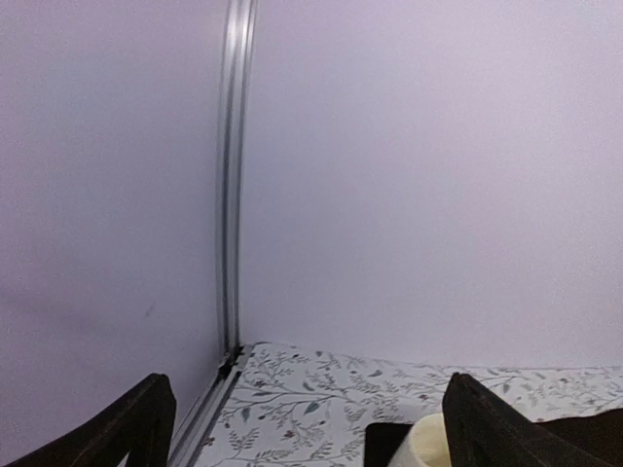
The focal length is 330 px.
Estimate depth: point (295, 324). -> About 55.7 centimetres.
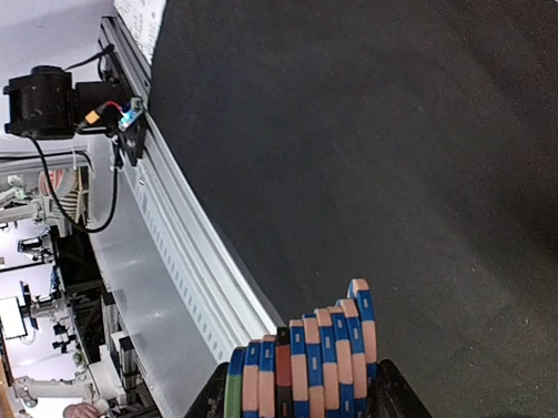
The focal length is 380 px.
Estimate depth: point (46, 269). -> About 351.5 centimetres.
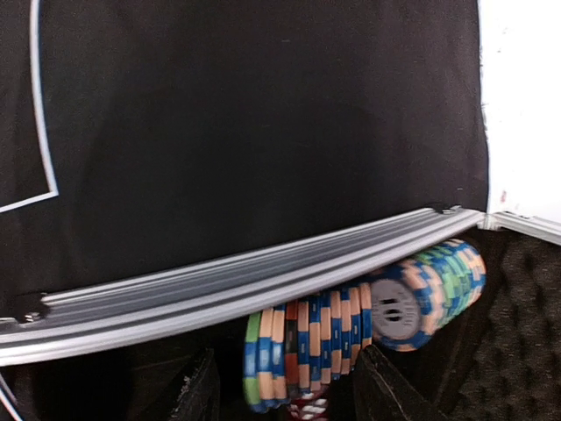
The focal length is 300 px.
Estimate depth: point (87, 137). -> About 7.2 centimetres.
